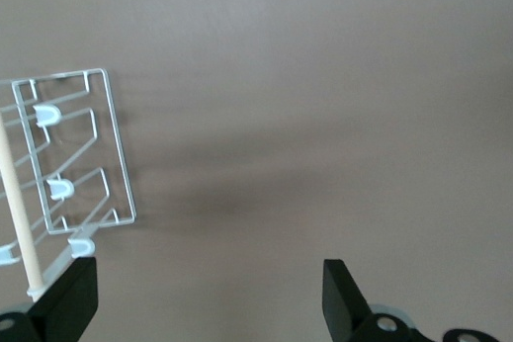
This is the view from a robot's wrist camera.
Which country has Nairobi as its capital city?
Nairobi is the capital of Kenya.
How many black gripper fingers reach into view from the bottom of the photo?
There are two black gripper fingers.
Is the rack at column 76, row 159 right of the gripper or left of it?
left
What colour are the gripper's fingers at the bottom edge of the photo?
Black
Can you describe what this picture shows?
A white wire rack with pale plastic clips sits at the left on a plain greyish-brown surface, with two black gripper fingers at the bottom edge.
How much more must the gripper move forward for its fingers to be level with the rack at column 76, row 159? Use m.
0.389 m
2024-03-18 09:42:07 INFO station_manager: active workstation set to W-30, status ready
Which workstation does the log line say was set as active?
The active workstation was set to W-30.
